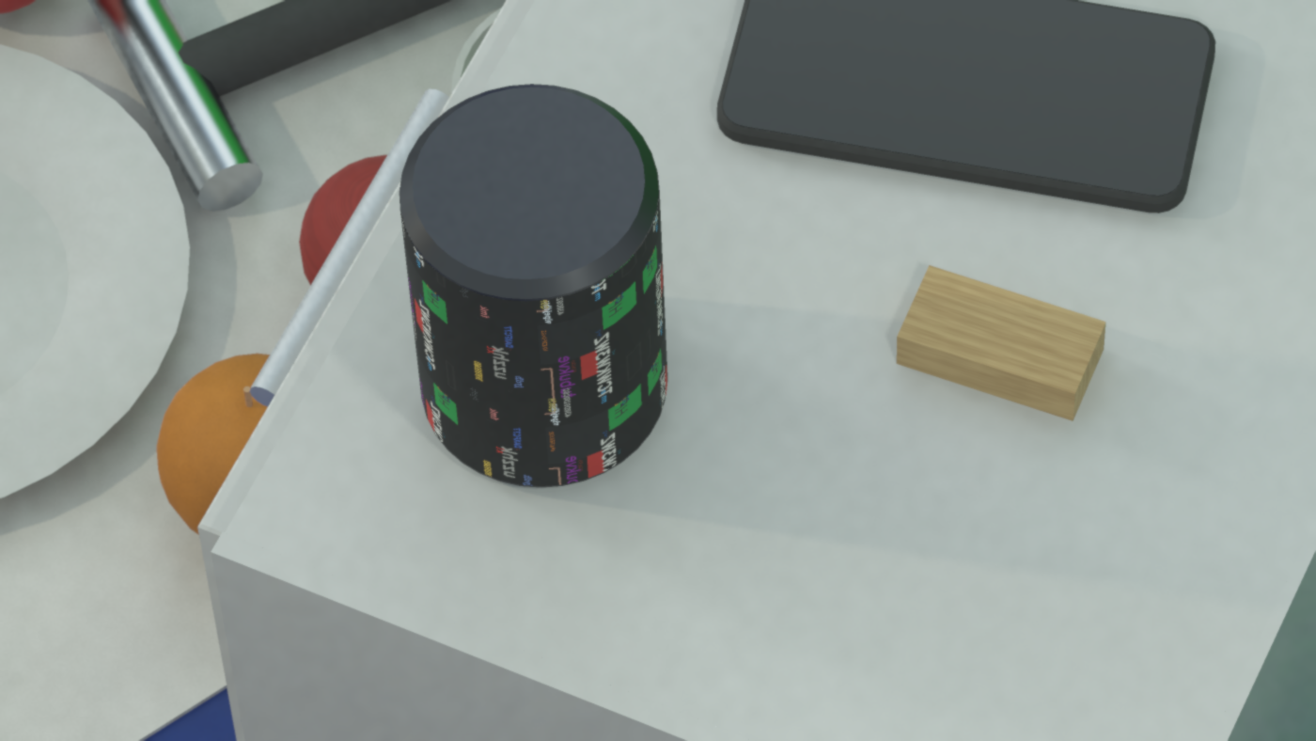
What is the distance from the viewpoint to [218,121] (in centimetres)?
212.8

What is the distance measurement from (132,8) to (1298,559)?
0.667m

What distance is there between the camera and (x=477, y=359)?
1613 millimetres

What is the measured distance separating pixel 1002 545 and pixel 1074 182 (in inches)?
4.97

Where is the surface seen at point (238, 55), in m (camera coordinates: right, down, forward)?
(-0.160, -0.120, 2.147)

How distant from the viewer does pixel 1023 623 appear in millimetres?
1641

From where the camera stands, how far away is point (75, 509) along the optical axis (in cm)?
206.7

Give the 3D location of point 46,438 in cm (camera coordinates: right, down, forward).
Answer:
(-22.5, 2.5, 206.9)

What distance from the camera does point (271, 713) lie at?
1.733 m

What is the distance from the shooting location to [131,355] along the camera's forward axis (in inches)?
82.15

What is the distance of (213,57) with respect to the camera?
2145 millimetres

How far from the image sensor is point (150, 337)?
2090 millimetres

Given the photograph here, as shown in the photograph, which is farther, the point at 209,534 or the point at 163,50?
the point at 163,50

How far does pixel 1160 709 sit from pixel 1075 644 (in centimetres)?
3.2

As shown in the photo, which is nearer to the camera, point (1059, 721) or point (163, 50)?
point (1059, 721)

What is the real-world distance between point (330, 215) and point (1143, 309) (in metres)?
0.456

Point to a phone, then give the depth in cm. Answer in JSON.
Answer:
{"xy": [979, 92], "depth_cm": 173.3}
